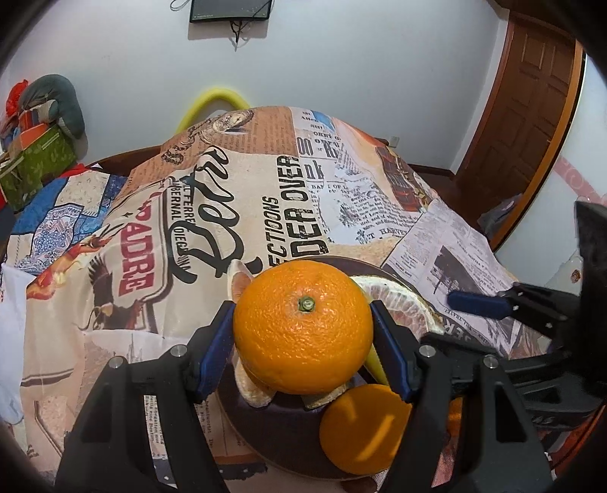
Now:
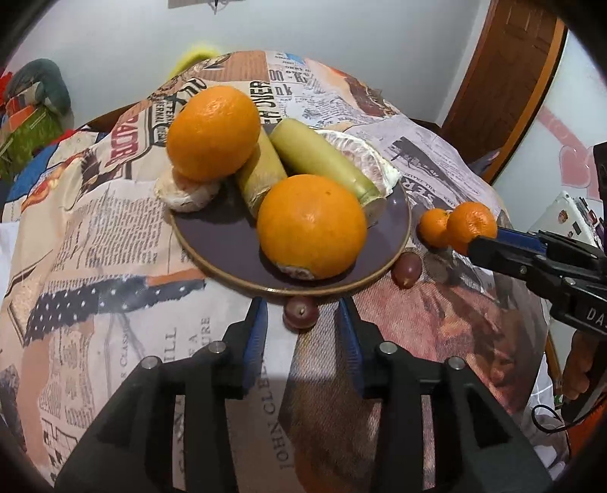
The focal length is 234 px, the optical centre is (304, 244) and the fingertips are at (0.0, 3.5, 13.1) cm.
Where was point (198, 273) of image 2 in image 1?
[257, 457]
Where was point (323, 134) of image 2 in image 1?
[376, 290]
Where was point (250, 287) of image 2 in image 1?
[313, 478]
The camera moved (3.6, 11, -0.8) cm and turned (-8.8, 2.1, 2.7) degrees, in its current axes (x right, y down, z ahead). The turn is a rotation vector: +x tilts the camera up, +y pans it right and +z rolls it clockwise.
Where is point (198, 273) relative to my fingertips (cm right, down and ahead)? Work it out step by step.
Match in image 1: (257, 457)
Lens distortion: too large to triangulate
Estimated depth ≈ 13.2 cm
Right of the camera ≈ -6.5 cm
Down from the camera ≈ 1.8 cm
From the fingertips = (right, down, depth) - fingertips = (-6.5, 1.8, 13.2) - (0.0, 3.5, 13.1) = (-6.5, -1.7, 0.1) cm
Is that point where the fingertips would close? no
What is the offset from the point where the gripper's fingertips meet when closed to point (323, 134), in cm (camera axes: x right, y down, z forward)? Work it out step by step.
Match in image 1: (376, 290)
Lens distortion: too large to triangulate
Estimated depth ≈ 20.6 cm
Right of the camera ≈ 1.8 cm
Down from the camera ≈ -10.5 cm
From the fingertips = (right, down, depth) - fingertips = (1.8, -10.5, 20.6) - (0.0, 3.5, 13.1) = (1.8, -14.0, 7.5) cm
Is that point where the fingertips would close? no
